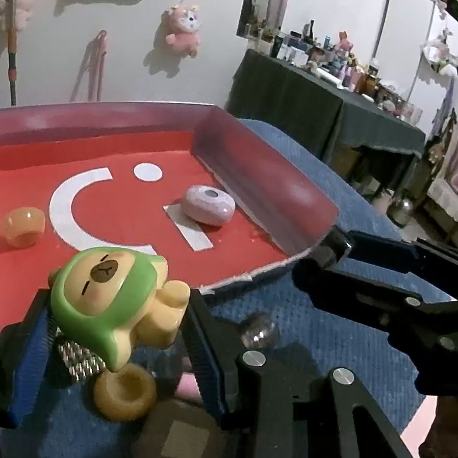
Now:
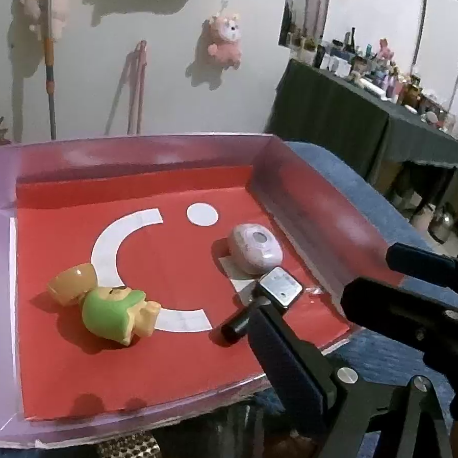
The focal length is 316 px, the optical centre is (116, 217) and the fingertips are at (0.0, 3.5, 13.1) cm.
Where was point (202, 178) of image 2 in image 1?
[148, 142]
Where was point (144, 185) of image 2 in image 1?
[95, 148]
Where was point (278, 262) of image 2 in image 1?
[226, 216]
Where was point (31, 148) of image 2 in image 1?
out of view
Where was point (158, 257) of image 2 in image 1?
[109, 206]
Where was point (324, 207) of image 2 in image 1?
[266, 169]
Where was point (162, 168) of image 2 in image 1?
[112, 132]
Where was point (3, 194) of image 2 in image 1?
out of view
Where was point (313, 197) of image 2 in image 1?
[256, 159]
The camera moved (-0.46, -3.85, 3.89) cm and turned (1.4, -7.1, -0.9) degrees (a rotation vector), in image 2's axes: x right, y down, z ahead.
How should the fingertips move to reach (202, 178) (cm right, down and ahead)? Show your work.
In image 1: (148, 142)
Lens distortion: small
With the camera's turn undone = (148, 142) rotated by (-1.4, 7.1, 0.9) degrees = (189, 149)
Parallax in y = 149 - 178 = -29 px
Pixels from centre = 149 - 217 = -68 px
Depth = (focal length * move down - pixels from centre * move ahead) / parallax = (316 * (-3.85) - (-68) * 3.89) / (-29) = (-1216.6 - (-264.52)) / (-29) = -952.08 / (-29) = 32.8 cm
Right of the camera ≈ 9.2 cm
Down from the camera ≈ -4.2 cm
Offset = (right, down, depth) - fingertips = (9.2, -4.2, 32.8) - (0.0, 3.5, 13.1) = (9.2, -7.7, 19.7) cm
Would the fingertips close on that exact spot? no
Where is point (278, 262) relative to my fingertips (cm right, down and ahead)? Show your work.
In image 1: (226, 216)
Lens distortion: too large to triangulate
Estimated depth ≈ 23.7 cm
Right of the camera ≈ 13.6 cm
Down from the camera ≈ 3.7 cm
Offset = (right, down, depth) - fingertips = (13.6, 3.7, 23.7) - (0.0, 3.5, 13.1) = (13.6, 0.2, 10.6) cm
Would the fingertips close on that exact spot? no
